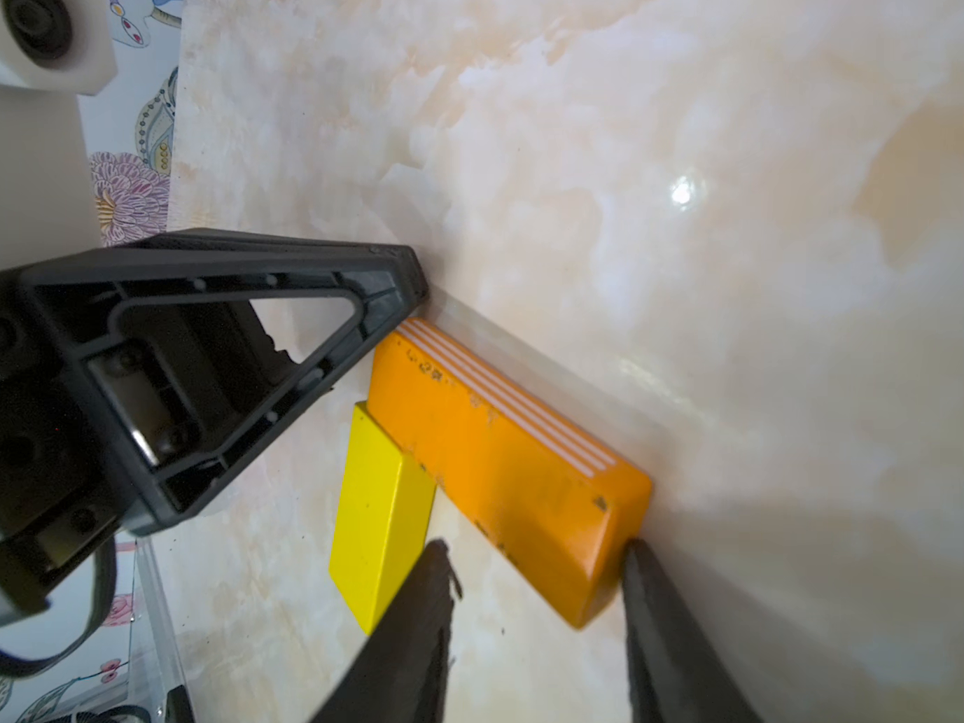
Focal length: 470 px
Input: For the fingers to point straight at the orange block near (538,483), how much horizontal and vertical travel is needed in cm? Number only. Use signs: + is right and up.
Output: -0.2, 1.6
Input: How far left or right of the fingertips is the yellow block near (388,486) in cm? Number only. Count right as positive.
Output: -4.5
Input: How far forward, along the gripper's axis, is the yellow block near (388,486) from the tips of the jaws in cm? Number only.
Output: 3.6
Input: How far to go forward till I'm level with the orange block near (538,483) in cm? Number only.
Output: 0.8
